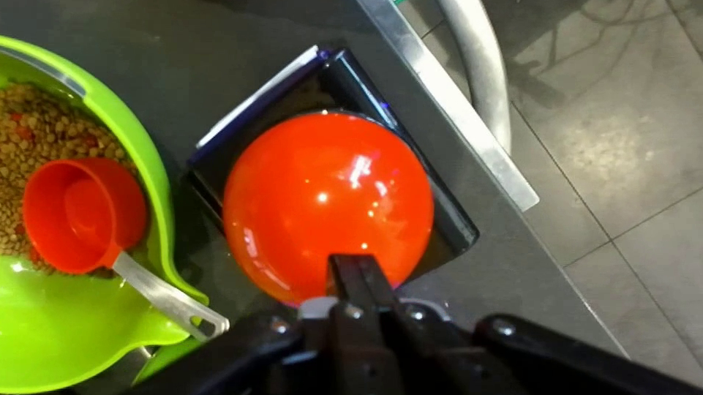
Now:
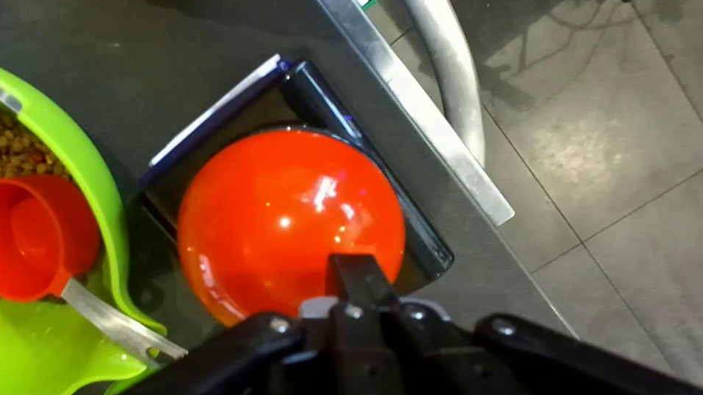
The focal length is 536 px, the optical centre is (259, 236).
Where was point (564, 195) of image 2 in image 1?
[593, 193]
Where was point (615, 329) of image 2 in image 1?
[644, 329]
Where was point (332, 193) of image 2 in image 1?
[366, 171]
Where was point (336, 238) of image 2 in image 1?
[370, 213]
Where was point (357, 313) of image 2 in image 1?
on the gripper
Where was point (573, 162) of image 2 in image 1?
[602, 159]
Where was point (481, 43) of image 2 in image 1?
[510, 39]
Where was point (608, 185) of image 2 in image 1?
[639, 182]
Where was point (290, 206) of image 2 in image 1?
[327, 183]
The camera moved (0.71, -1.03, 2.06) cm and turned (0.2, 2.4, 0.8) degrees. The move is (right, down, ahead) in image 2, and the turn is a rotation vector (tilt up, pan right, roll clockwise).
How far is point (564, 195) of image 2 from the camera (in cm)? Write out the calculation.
Match in image 1: (593, 193)
Lens distortion: small
With the camera's turn undone = (593, 193) rotated by (-0.2, -2.4, -0.8) degrees = (562, 192)
Disparity in y = 192 - 195 = -3 px, too small to triangulate
Depth by eye: about 117.2 cm
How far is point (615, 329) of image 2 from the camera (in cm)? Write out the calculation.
Match in image 1: (644, 329)
Lens distortion: small
With the camera's turn undone = (644, 329) rotated by (-0.2, -2.4, -0.8) degrees = (612, 323)
Disparity in y = 323 - 329 = -6 px, too small to triangulate
Depth by eye: about 128.7 cm
